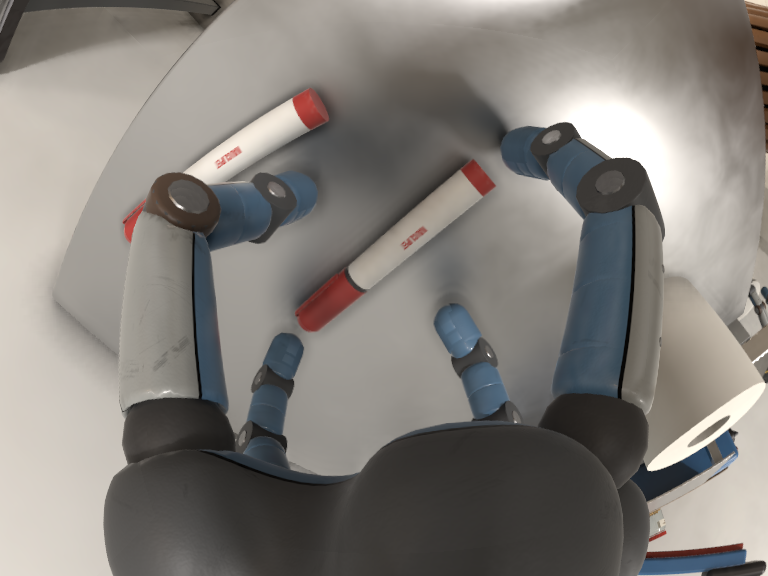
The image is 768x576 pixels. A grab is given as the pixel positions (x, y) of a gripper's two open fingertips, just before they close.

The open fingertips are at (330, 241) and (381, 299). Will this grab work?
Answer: Yes

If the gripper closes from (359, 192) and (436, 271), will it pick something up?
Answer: Yes

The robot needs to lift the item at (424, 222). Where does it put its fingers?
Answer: [[356, 227], [406, 270]]

